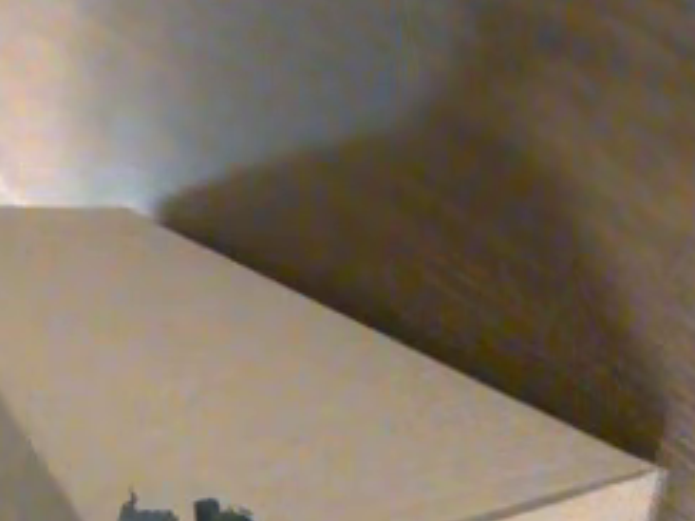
Estimate the distance between the camera and the surface at column 542, row 382.
A. 19 centimeters B. 41 centimeters
A
Tell me how far into the scene the surface at column 454, row 434 sits, measured from the camera.
A. 16 centimeters B. 35 centimeters C. 78 centimeters
A
farther from camera: the surface at column 422, row 232 or the surface at column 622, row 343?
A. the surface at column 422, row 232 B. the surface at column 622, row 343
A
Of the surface at column 328, row 32 and the surface at column 494, row 445, which has the smaller depth?
A. the surface at column 494, row 445 B. the surface at column 328, row 32
A
From where this photo was taken, how far away is the surface at column 172, row 95?
A. 28 centimeters B. 242 centimeters C. 118 centimeters D. 57 centimeters
A
Please determine how far apart the surface at column 622, row 343 and the surface at column 494, row 445 are.
A. 3 centimeters B. 5 centimeters
A
Say how far the surface at column 172, row 95 is from the surface at column 542, row 382.
A. 9 centimeters B. 25 centimeters C. 15 centimeters
C
